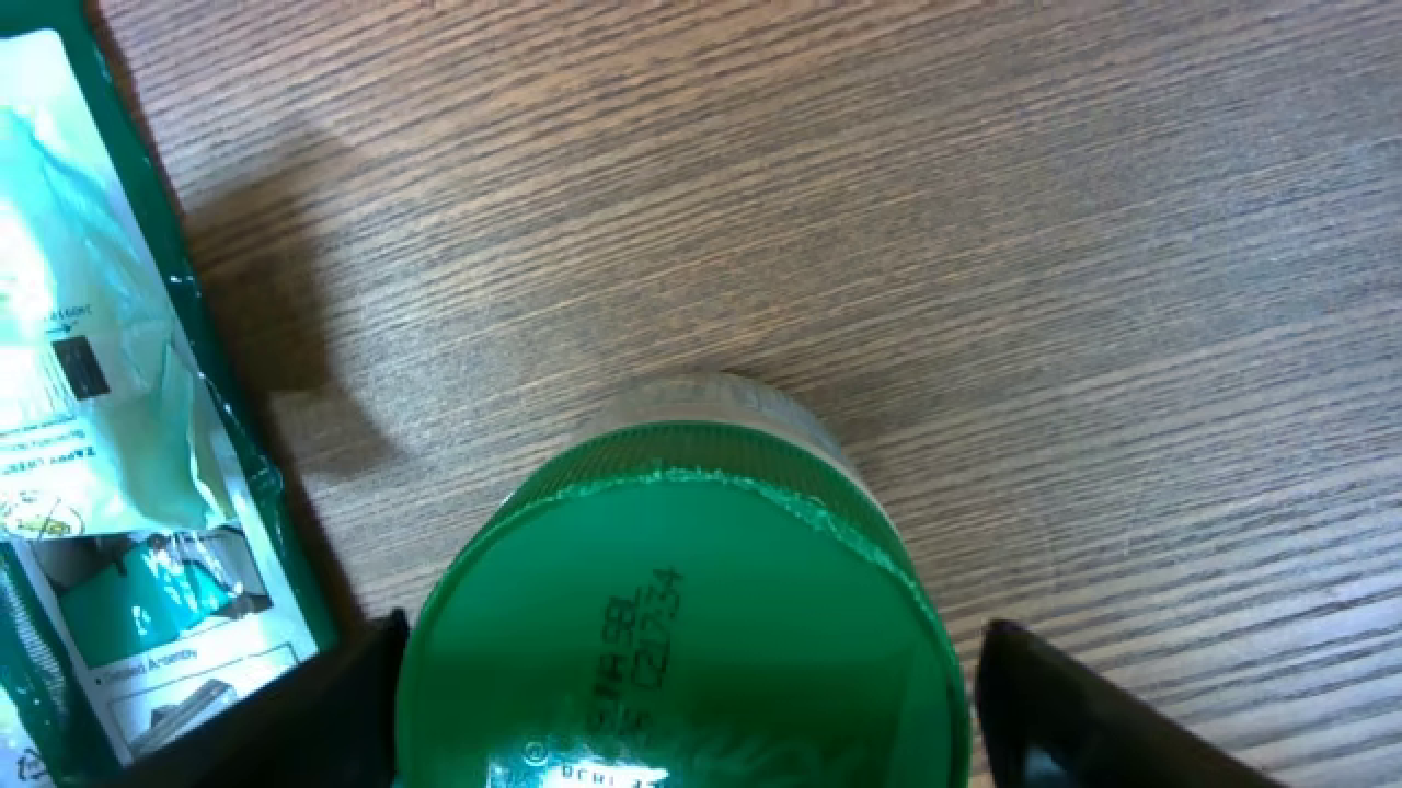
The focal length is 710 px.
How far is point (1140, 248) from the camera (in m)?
0.147
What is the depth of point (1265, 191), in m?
0.144
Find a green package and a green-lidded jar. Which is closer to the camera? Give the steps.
Green package: pixel (119, 438), depth ≈ 12.7 cm
Green-lidded jar: pixel (680, 635), depth ≈ 7.9 cm
Depths: 7.9 < 12.7
Closer to the camera: green-lidded jar
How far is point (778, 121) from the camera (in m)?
0.148
